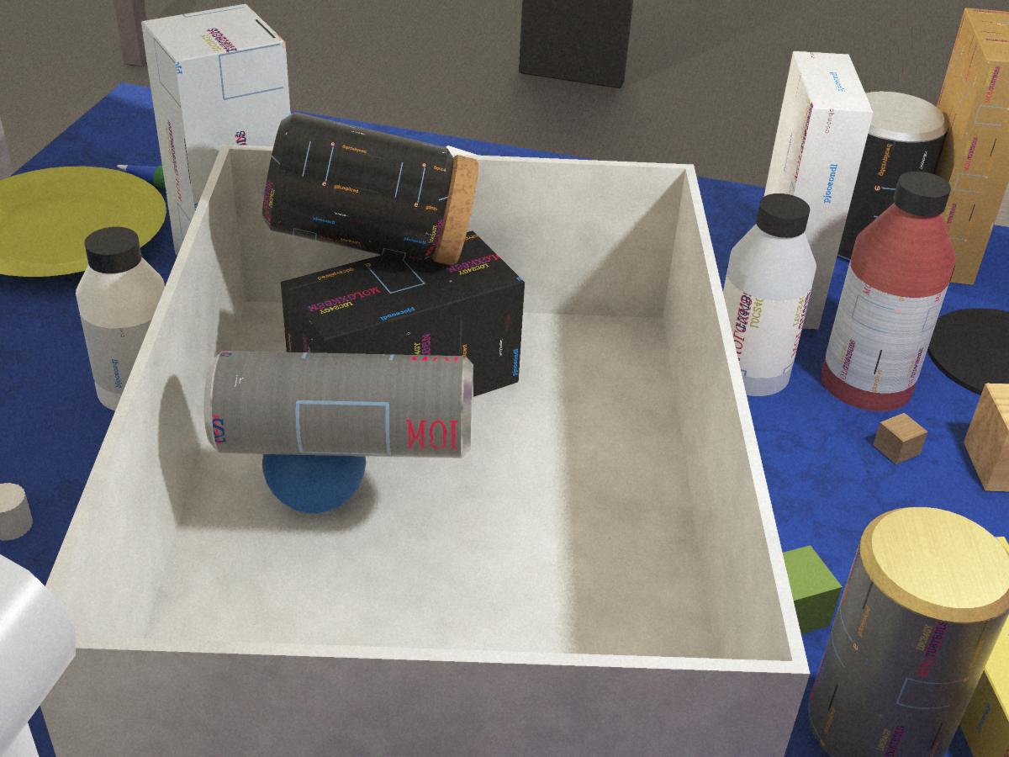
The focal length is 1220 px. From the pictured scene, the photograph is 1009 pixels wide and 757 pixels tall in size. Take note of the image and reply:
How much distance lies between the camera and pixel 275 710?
0.486 m

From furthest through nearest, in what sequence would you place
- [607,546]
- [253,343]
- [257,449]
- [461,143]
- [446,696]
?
[461,143]
[253,343]
[607,546]
[257,449]
[446,696]

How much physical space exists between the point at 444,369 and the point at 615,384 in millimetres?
200

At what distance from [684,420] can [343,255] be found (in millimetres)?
255

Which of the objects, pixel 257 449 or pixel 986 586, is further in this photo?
pixel 257 449

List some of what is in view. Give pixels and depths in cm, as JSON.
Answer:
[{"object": "bottle", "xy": [891, 298], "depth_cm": 73.2}, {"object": "can", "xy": [340, 404], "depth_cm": 60.9}]

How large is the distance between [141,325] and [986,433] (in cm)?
50.4

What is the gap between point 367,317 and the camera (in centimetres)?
70.1

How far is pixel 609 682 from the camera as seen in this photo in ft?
1.552

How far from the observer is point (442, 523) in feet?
2.249

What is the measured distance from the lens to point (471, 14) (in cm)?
294.4

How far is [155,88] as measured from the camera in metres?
0.800

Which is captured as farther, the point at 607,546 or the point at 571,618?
the point at 607,546

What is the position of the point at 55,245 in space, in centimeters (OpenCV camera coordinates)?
(-32.5, -9.7, 88.6)

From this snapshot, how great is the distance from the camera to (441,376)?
615mm

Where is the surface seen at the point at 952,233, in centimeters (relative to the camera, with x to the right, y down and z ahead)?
(32.2, -10.4, 88.0)

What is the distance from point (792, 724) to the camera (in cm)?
48.9

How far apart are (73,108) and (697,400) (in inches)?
82.99
